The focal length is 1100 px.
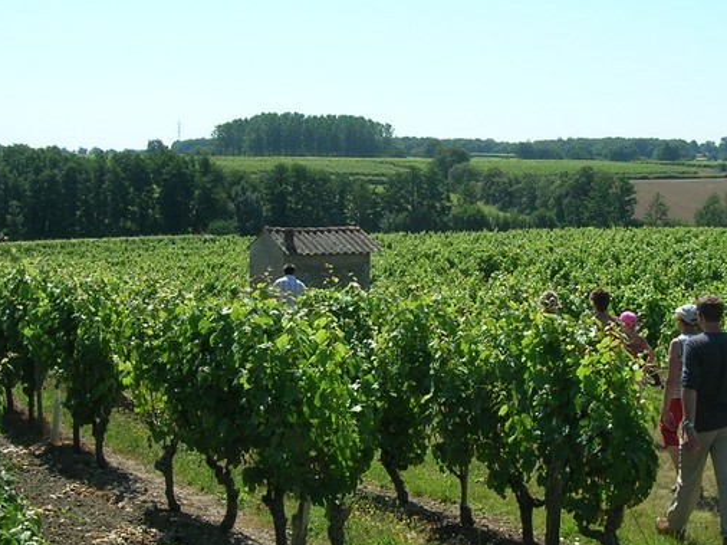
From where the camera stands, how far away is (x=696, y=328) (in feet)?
30.3

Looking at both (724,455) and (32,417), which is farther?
(32,417)

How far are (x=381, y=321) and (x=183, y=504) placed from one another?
2874mm

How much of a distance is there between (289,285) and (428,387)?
4.96 metres

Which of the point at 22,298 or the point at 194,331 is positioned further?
the point at 22,298

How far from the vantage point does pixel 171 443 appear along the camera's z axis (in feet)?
34.7

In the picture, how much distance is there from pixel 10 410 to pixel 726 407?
12134 mm

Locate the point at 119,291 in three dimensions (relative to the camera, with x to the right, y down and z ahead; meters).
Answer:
(-3.21, 0.26, 15.10)

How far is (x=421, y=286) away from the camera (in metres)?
12.9

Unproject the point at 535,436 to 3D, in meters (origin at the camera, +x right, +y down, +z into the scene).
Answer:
(1.40, 1.34, 8.91)

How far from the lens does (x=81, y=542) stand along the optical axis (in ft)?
32.4

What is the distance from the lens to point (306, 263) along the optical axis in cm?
2969

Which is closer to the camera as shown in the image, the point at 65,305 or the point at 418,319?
the point at 418,319

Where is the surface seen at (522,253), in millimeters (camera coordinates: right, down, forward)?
(6330, -735, 43579)

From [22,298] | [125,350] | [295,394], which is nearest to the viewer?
[295,394]

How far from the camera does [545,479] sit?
9082 millimetres

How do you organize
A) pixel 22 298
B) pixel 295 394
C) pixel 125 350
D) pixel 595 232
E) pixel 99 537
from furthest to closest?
pixel 595 232 > pixel 22 298 > pixel 125 350 > pixel 99 537 > pixel 295 394

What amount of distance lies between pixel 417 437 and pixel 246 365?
247 cm

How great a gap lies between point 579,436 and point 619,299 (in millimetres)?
17236

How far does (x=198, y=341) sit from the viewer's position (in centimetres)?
950

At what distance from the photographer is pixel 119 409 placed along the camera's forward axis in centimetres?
1779

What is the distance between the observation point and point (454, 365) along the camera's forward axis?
10044mm

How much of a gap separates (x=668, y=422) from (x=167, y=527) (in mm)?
4694
